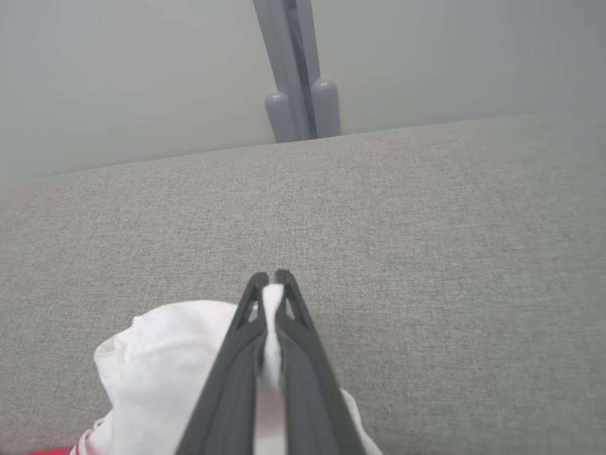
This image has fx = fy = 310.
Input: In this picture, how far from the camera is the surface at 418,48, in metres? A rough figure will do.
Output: Roughly 0.43 metres
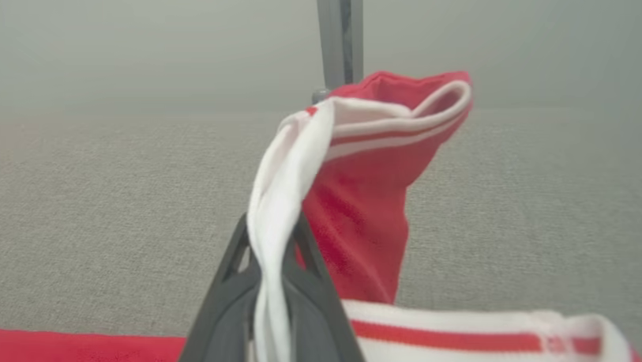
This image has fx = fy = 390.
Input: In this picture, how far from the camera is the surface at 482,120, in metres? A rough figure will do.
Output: Roughly 0.38 metres
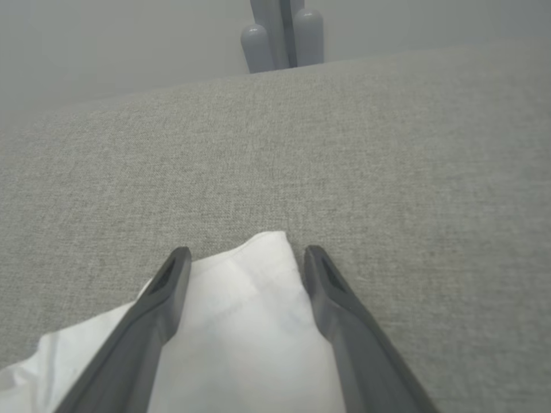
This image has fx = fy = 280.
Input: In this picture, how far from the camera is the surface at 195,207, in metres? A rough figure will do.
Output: Roughly 0.11 metres
